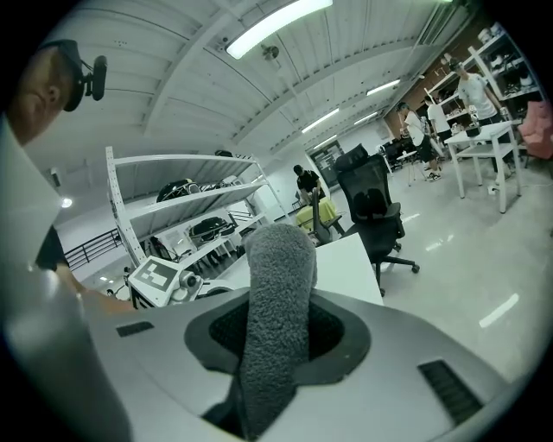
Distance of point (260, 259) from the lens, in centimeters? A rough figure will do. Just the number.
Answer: 8
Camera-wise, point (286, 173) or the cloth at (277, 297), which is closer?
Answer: cloth at (277, 297)
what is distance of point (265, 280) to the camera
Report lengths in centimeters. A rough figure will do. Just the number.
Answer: 7
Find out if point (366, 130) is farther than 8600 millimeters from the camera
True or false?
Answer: False
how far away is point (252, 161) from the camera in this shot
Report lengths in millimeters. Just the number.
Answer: 2025
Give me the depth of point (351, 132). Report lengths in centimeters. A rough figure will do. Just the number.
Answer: 453
